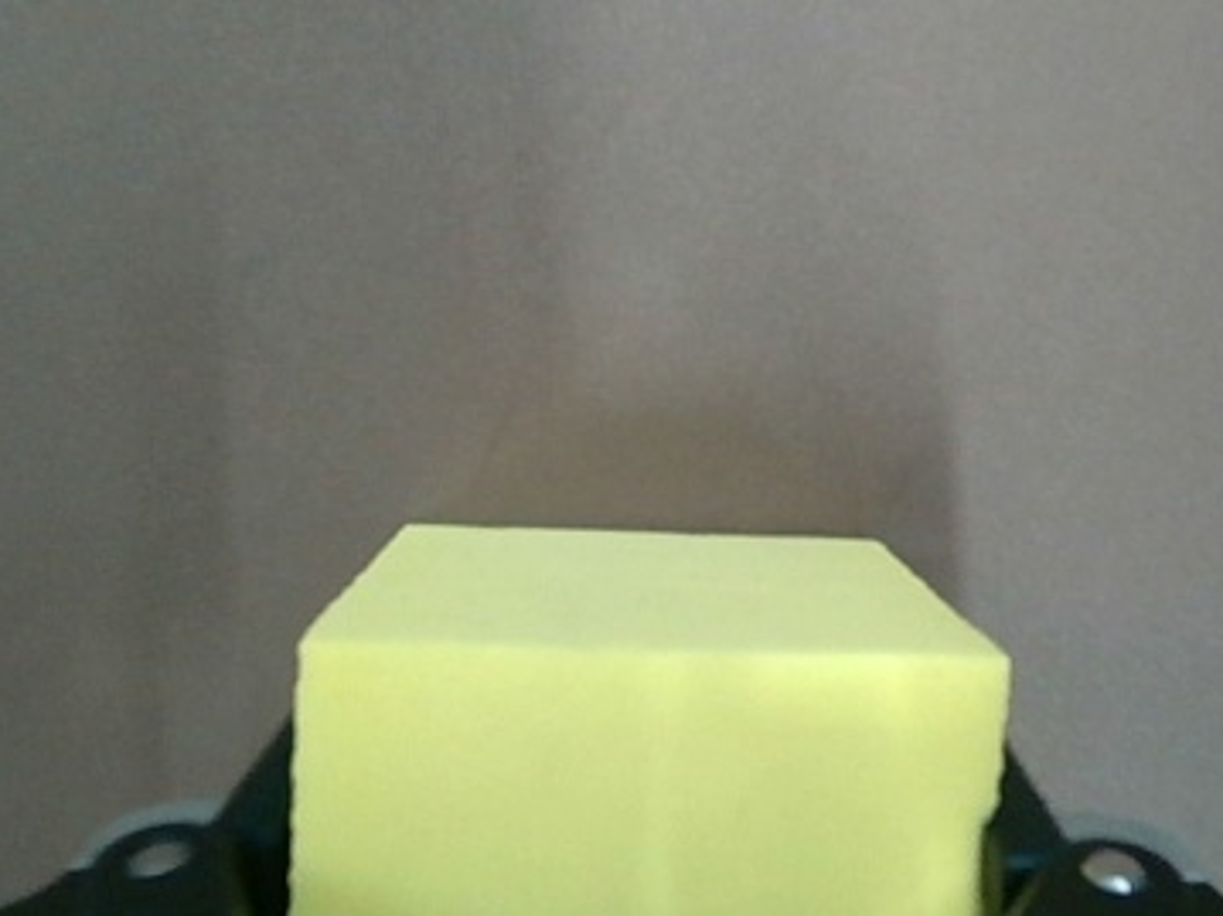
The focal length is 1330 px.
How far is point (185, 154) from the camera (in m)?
0.167
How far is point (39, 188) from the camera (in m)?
0.165
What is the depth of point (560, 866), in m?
0.106
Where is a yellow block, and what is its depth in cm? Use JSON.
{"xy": [642, 801], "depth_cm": 10.7}
